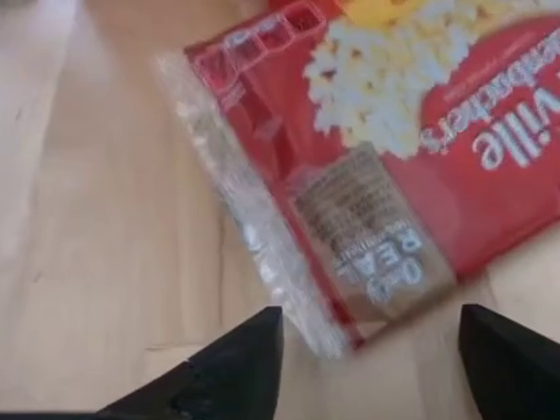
Work out how much the end effector should move sideways and vertically to point at the popcorn bag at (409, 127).
1.1 cm right; 4.4 cm up
